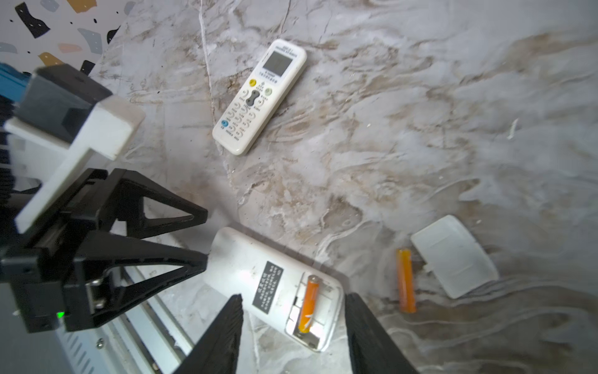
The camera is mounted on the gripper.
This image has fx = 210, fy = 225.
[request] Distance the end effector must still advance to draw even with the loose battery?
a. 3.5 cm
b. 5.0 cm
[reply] b
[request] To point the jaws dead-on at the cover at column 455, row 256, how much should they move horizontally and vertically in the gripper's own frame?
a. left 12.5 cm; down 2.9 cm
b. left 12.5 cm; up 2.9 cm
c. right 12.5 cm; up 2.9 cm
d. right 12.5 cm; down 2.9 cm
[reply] d
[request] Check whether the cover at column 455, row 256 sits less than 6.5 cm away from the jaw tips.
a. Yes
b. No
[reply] b
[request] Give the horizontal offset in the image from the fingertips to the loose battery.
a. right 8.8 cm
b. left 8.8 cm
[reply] a
